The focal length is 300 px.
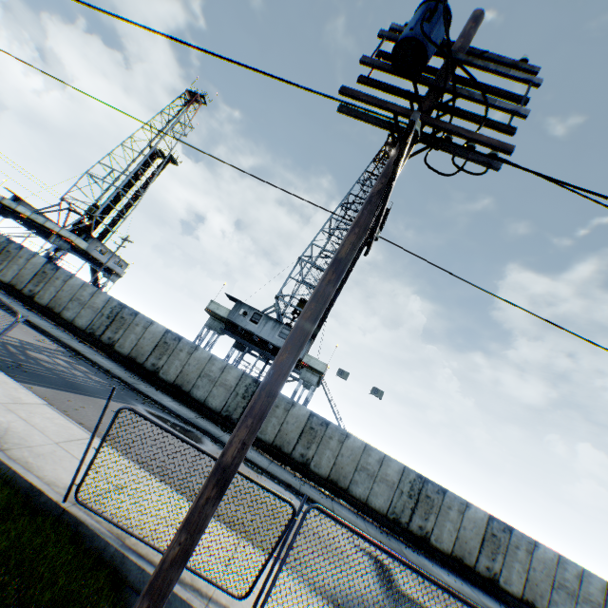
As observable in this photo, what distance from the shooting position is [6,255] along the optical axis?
74.5ft

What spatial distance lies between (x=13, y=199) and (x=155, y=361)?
35430 millimetres

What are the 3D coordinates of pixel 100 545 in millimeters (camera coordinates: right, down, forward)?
(-3464, 4110, 5168)

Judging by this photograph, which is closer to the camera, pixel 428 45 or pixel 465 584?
pixel 428 45

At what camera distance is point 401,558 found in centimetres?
508

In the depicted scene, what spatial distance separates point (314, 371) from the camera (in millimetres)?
24078

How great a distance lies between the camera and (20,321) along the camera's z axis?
7.05 meters

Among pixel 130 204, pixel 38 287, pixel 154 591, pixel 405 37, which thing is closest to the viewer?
pixel 154 591

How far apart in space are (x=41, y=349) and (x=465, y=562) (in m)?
23.8

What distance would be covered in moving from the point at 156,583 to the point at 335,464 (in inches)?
667

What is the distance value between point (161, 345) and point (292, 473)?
454 inches

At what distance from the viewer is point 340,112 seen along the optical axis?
439 centimetres

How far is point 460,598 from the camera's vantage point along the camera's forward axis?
489cm

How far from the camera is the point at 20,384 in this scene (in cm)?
905

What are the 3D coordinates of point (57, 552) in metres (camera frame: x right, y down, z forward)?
(-3.65, 3.68, 4.50)

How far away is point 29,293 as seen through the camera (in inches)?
852

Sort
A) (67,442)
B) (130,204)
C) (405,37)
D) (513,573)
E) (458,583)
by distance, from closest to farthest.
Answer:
1. (405,37)
2. (67,442)
3. (458,583)
4. (513,573)
5. (130,204)

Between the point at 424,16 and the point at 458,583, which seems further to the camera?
the point at 458,583

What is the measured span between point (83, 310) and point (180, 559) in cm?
2353

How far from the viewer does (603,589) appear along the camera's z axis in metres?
15.4

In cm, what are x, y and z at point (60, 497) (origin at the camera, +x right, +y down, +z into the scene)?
(-444, 352, 554)

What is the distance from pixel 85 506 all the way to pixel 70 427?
3.64 m

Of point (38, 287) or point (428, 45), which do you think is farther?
point (38, 287)
